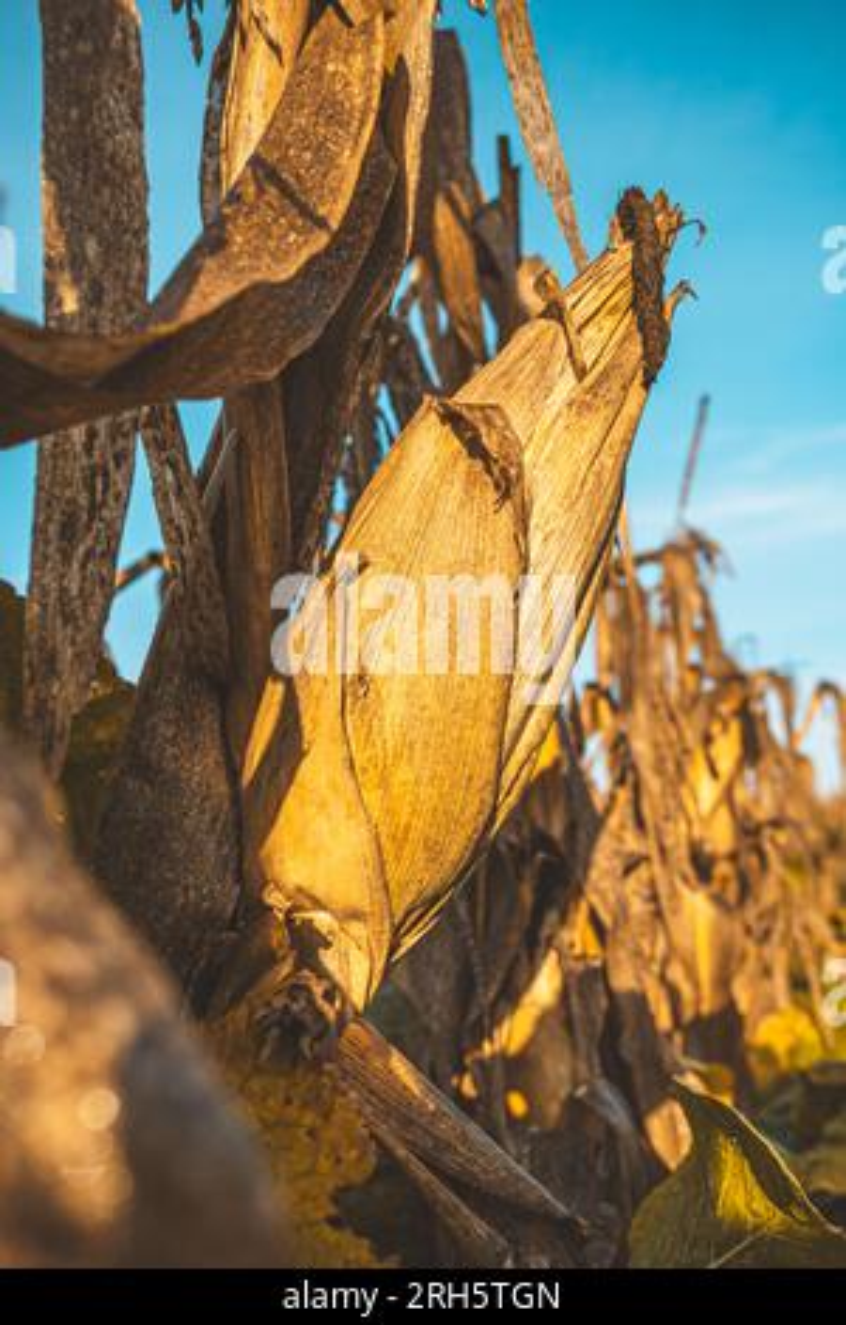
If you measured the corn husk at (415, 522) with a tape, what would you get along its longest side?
24.0 cm
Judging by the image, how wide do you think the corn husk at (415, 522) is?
7.4 cm
